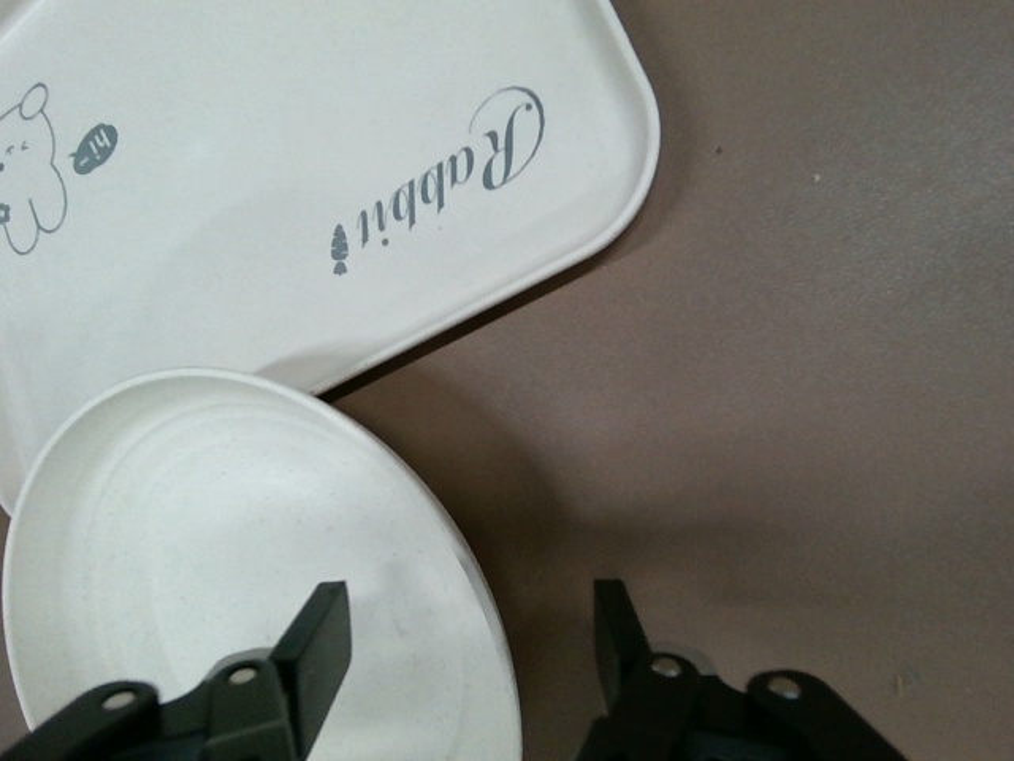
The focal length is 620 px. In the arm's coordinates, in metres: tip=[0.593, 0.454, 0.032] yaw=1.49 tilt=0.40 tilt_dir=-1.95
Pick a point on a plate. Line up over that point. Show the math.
Plate: pixel (187, 508)
Going straight down, the gripper lands at: (498, 583)
Gap right in the image: about -0.112 m
Gap up in the image: about 0.017 m
Image right, in the arm's axes = (cos(yaw), sin(yaw)) = (cos(1.49), sin(1.49)) = (0.081, 0.997)
Image up, in the arm's axes = (-sin(yaw), cos(yaw)) = (-0.997, 0.081)
Move = gap right * image right + gap up * image up = -0.112 * (0.081, 0.997) + 0.017 * (-0.997, 0.081) = (-0.026, -0.110) m
Goal = tip + move = (0.593, 0.454) + (-0.026, -0.110) = (0.567, 0.344) m
Distance to move = sqrt((-0.026)^2 + (-0.110)^2) = 0.113 m
Lined up already (within 0.02 m)? 0.113 >= 0.02, so no
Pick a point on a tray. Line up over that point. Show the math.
Tray: pixel (279, 191)
Going straight down, the gripper lands at: (498, 583)
Gap right in the image: about -0.076 m
Gap up in the image: about 0.124 m
Image right, in the arm's axes = (cos(yaw), sin(yaw)) = (cos(1.49), sin(1.49)) = (0.081, 0.997)
Image up, in the arm's axes = (-sin(yaw), cos(yaw)) = (-0.997, 0.081)
Move = gap right * image right + gap up * image up = -0.076 * (0.081, 0.997) + 0.124 * (-0.997, 0.081) = (-0.130, -0.066) m
Goal = tip + move = (0.593, 0.454) + (-0.130, -0.066) = (0.463, 0.388) m
Distance to move = sqrt((-0.130)^2 + (-0.066)^2) = 0.146 m
Lined up already (within 0.02 m)? 0.146 >= 0.02, so no
